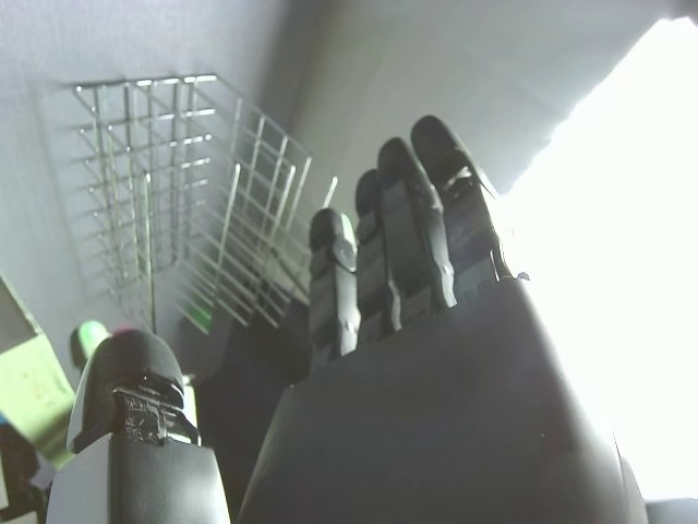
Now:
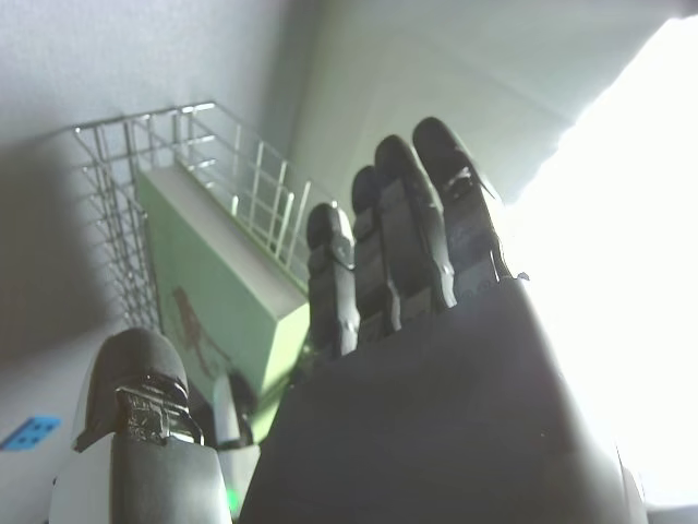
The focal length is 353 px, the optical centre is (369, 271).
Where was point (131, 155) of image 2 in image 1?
[129, 121]
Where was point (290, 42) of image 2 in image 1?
[294, 21]
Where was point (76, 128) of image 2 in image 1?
[78, 86]
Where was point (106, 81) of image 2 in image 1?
[110, 41]
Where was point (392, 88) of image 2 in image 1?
[392, 75]
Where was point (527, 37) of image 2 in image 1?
[526, 31]
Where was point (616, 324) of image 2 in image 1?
[598, 317]
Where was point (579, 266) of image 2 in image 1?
[565, 259]
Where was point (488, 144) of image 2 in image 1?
[483, 134]
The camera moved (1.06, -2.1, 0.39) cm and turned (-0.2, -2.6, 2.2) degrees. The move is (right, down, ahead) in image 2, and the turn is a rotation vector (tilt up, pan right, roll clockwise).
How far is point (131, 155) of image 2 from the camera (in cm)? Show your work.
Same point in image 1: (129, 121)
Lens distortion: small
With the camera's turn undone = (129, 121) rotated by (0.2, 2.6, -2.2) degrees = (146, 133)
Parallax in y = 133 - 155 = -22 px
Pixels from centre = 133 - 271 = -138 px
Depth = (focal length * move down - pixels from centre * move ahead) / parallax = (353 * (-2.1) - (-138) * 0.39) / (-22) = (-741.3 - (-53.82)) / (-22) = -687.48 / (-22) = 31.2 cm
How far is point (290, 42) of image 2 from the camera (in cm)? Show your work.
Same point in image 1: (294, 21)
Lens distortion: small
With the camera's turn undone = (294, 21) rotated by (0.2, 2.6, -2.2) degrees = (301, 24)
Parallax in y = 24 - 42 = -18 px
Pixels from centre = 24 - 271 = -247 px
Depth = (focal length * move down - pixels from centre * move ahead) / parallax = (353 * (-2.1) - (-247) * 0.39) / (-18) = (-741.3 - (-96.33)) / (-18) = -644.97 / (-18) = 35.8 cm
